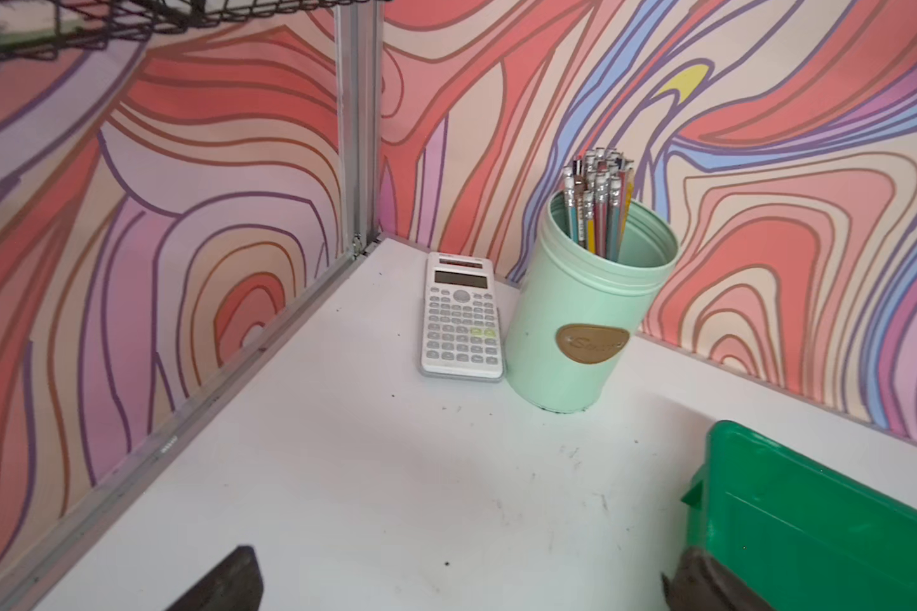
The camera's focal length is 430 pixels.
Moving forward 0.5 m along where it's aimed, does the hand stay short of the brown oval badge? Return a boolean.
false
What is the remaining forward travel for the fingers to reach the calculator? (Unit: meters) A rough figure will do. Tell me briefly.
Roughly 0.33 m.
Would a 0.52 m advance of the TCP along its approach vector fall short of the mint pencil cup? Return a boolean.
false
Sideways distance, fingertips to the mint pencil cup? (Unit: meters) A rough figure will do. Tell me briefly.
Roughly 0.08 m to the right for the mint pencil cup.
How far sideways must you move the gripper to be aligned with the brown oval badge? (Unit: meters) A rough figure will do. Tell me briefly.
0.10 m to the right or so.
